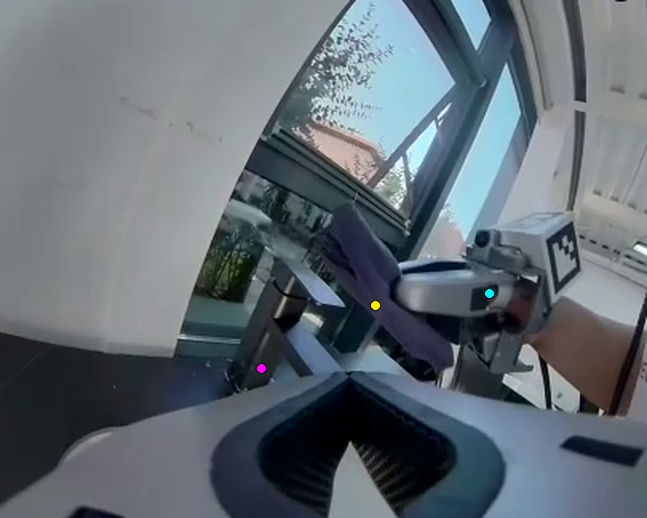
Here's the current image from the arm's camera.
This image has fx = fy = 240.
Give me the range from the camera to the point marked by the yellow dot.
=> 17.8 cm
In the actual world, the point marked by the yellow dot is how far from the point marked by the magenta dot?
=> 18.4 cm
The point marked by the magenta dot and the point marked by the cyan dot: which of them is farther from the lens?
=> The point marked by the magenta dot
